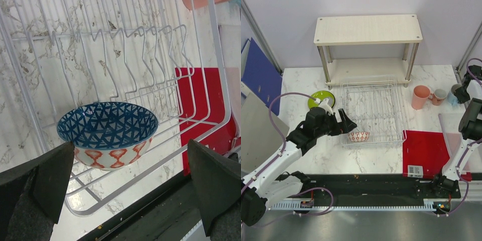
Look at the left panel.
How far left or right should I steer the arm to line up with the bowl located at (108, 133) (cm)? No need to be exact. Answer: The lateral shift required before the jaws line up with the bowl located at (108, 133) is 3 centimetres left.
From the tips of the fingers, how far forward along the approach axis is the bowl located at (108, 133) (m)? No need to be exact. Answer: Along the gripper's pointing direction, the bowl located at (108, 133) lies ahead of the fingertips by 0.09 metres.
